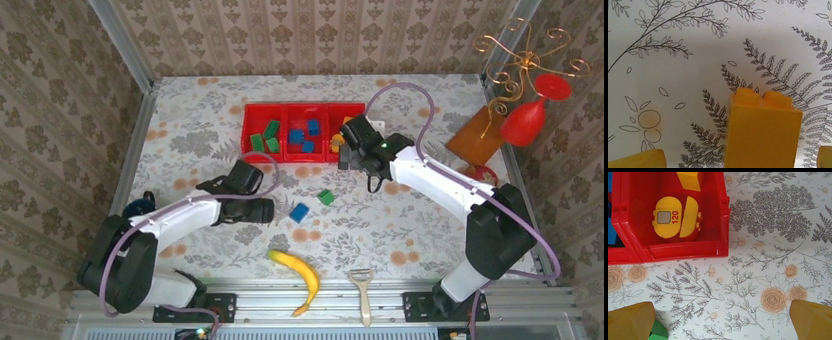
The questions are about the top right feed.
(1) Specify the displacement of the fingertips to the orange brick at 760,138, resolved along the gripper's left-right, up-down and forward-back axes.
Solution: right 0.4 in / up 0.5 in / forward 0.0 in
